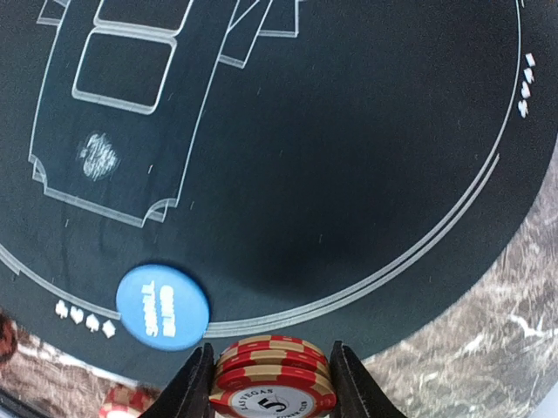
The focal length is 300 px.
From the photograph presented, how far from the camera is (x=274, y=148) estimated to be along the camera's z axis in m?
0.123

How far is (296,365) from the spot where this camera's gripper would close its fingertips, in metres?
0.019

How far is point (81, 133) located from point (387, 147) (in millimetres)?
140

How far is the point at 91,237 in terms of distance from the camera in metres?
0.128

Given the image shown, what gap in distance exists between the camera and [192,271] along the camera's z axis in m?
0.134

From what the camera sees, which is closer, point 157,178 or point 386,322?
point 157,178

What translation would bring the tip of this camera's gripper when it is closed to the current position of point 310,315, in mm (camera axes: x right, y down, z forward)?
(20, 1, 49)

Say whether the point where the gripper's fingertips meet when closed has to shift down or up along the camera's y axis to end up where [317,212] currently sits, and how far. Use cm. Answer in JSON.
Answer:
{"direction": "up", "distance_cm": 5.1}

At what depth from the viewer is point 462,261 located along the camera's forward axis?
0.141m

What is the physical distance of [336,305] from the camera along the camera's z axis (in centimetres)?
14.2

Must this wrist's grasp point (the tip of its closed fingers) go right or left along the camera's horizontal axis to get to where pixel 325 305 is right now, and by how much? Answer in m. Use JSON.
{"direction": "right", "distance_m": 0.027}

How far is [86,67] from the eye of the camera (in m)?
0.109

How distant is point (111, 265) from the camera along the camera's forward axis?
0.433ft

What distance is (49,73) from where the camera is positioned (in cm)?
10.8

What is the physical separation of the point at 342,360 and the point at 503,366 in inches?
8.40

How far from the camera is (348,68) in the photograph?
116mm

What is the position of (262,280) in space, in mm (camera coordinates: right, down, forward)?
(-4, 33, 137)

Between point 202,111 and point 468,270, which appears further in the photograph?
point 468,270

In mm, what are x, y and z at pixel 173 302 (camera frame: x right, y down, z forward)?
(-47, 45, 134)

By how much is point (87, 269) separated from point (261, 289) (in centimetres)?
9.0

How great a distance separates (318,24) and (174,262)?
12.5 centimetres

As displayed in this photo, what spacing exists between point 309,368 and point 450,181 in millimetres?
111

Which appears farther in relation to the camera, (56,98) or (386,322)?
(386,322)

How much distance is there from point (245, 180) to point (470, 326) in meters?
0.170

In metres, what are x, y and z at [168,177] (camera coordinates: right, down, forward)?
(-0.044, -0.014, 0.123)
